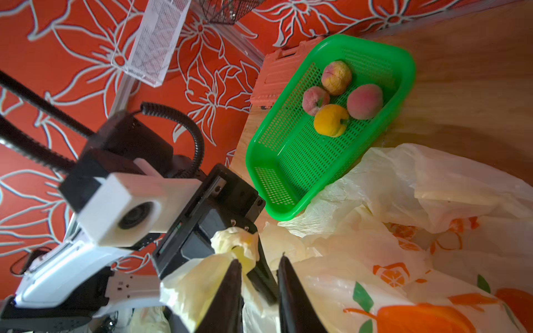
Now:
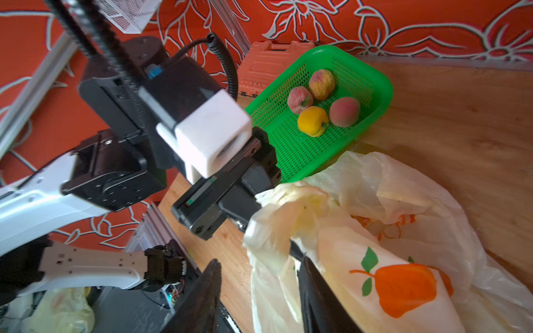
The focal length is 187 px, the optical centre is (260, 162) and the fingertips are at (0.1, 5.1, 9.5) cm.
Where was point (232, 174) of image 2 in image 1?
[192, 220]
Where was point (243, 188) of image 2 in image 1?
[199, 233]
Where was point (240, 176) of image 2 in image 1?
[196, 222]
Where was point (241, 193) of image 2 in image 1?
[198, 239]
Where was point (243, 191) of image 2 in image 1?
[200, 237]
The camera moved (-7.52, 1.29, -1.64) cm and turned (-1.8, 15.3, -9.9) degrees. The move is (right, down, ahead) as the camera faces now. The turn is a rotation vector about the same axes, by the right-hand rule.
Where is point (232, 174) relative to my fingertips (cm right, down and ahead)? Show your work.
Same point in image 1: (192, 220)
Lens distortion: small
Without the rotation = (192, 220) rotated by (1.8, -15.3, 9.9) degrees = (118, 203)
Shift in x = 118 - 232 = -114 px
Pixels from centre = 118 - 260 = -142 px
Depth = (focal length * move right - pixels from centre * move ahead) / shift = (187 * (-7.52) - (-142) * (-1.64)) / (-114) = (-1406.24 - 232.88) / (-114) = -1639.12 / (-114) = 14.4 cm
Right of the camera = (x - centre x) * depth / focal length = (232 - 260) * 14.4 / 187 = -2.2 cm
Down from the camera = (y - centre y) * depth / focal length = (174 - 162) * 14.4 / 187 = 0.9 cm
Offset = (right, down, depth) - fingertips = (-2.2, 0.9, 14.4) - (0.1, 5.1, 9.5) = (-2.3, -4.2, 4.9) cm
Between the fingers? no
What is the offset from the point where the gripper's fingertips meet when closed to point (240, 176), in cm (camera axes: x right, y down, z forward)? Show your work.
Same point in image 1: (196, 222)
Lens distortion: small
Without the rotation = (196, 222) rotated by (1.8, -15.3, 9.9) degrees = (123, 206)
Shift in x = 123 - 240 = -117 px
Pixels from centre = 123 - 260 = -137 px
Depth = (focal length * move right - pixels from centre * move ahead) / shift = (187 * (-7.52) - (-137) * (-1.64)) / (-117) = (-1406.24 - 224.68) / (-117) = -1630.92 / (-117) = 13.9 cm
Right of the camera = (x - centre x) * depth / focal length = (240 - 260) * 13.9 / 187 = -1.5 cm
Down from the camera = (y - centre y) * depth / focal length = (176 - 162) * 13.9 / 187 = 1.0 cm
Offset = (right, down, depth) - fingertips = (-1.5, 1.0, 13.9) - (0.1, 5.1, 9.5) = (-1.6, -4.1, 4.4) cm
Between the fingers? no
